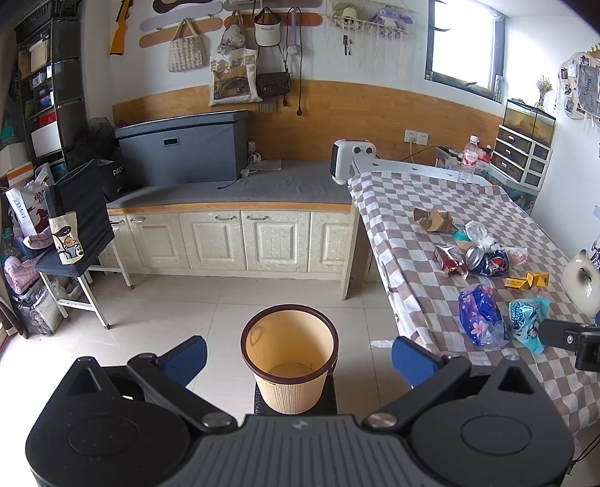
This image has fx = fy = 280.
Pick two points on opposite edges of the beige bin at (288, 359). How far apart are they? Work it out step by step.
Real span ≈ 22.6 cm
Edges: (254, 375), (338, 336)
Span in the image = sqrt((338 - 254)^2 + (375 - 336)^2) = 93 px
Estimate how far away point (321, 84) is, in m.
1.382
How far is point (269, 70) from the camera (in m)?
1.314
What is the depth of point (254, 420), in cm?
6.0
